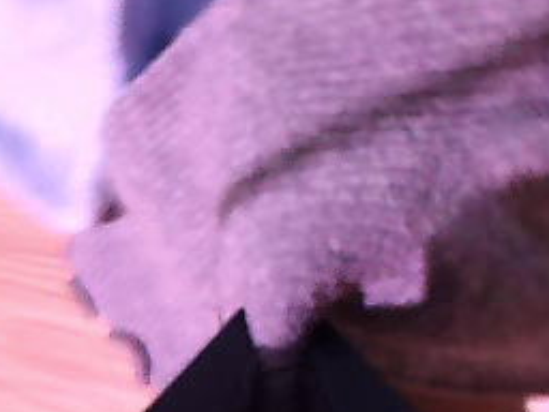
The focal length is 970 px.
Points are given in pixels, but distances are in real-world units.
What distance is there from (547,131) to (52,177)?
100mm

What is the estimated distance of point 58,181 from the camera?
0.195 meters

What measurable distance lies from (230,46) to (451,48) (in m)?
0.033

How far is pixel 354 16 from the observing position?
5.52 inches

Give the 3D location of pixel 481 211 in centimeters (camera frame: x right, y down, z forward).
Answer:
(3.0, 0.1, 14.3)

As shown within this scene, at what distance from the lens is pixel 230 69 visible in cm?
14.7

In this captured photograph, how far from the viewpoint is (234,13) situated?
0.485 ft

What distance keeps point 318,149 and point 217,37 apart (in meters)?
0.027

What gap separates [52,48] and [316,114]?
0.253 feet

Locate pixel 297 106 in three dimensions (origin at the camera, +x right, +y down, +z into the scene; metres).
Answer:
(0.003, -0.014, 0.140)

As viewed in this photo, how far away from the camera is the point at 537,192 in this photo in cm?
14.5

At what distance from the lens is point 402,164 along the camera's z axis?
5.41 inches

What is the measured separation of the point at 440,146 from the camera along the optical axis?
14.1 cm

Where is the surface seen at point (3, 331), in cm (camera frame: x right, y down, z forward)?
(-6.6, 3.0, 23.8)

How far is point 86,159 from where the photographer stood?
0.190 metres

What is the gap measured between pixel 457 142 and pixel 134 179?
5.5cm

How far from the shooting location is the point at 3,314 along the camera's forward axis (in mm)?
238
